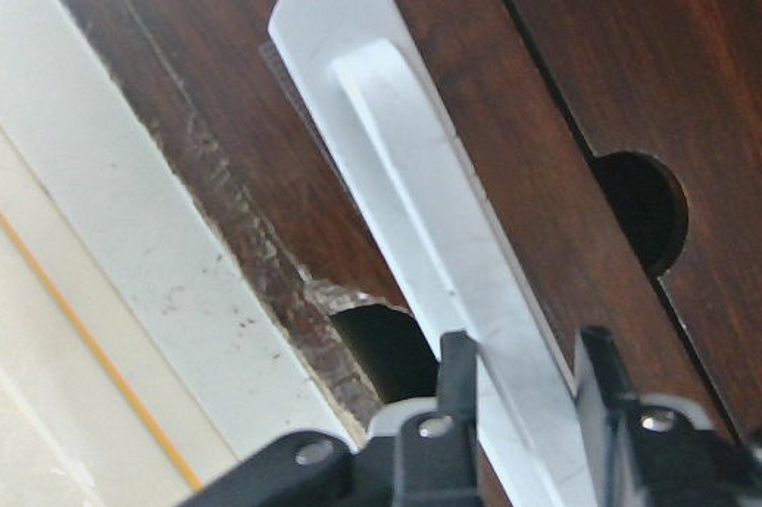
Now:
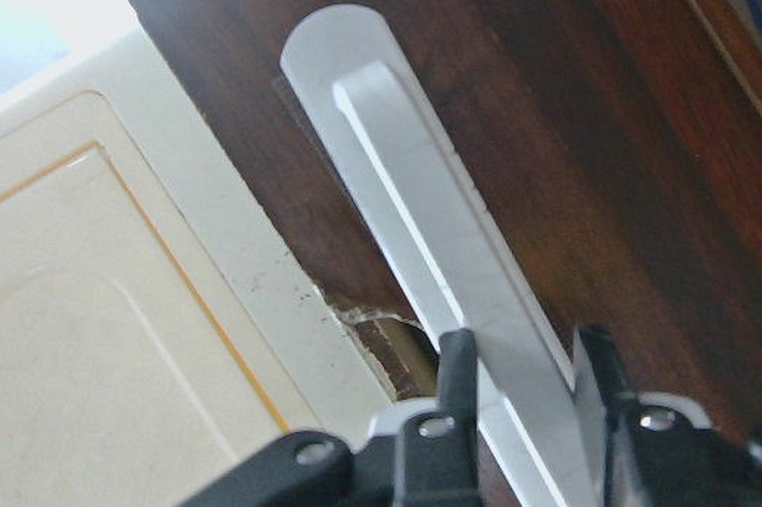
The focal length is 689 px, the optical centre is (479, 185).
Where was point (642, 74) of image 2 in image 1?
out of view
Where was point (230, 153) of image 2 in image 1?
[126, 98]
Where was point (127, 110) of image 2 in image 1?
out of view
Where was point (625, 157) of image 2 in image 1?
[727, 134]
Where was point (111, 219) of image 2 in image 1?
out of view
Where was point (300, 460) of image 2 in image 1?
on the gripper
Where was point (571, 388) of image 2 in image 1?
moved
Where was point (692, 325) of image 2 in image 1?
out of view
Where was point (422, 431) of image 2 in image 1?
on the gripper
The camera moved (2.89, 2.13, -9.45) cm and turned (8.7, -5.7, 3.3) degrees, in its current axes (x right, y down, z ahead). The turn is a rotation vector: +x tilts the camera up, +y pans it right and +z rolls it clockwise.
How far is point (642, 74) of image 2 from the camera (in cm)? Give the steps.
Match in image 1: out of view, so can't triangulate
Estimated depth ~ 28.4 cm
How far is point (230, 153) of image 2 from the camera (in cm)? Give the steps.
Match in image 1: (126, 98)
Lens distortion: small
Corrected for the turn = (126, 98) rotated by (-8.7, 5.7, -3.3) degrees = (209, 222)
Shift in y = 222 - 153 = 69 px
Pixels from centre = 222 - 185 = 37 px
Depth = (focal length * move down - pixels from centre * move ahead) / shift = (689 * 2.13 - 37 * (-9.45)) / 69 = (1467.57 - (-349.65)) / 69 = 1817.22 / 69 = 26.3 cm
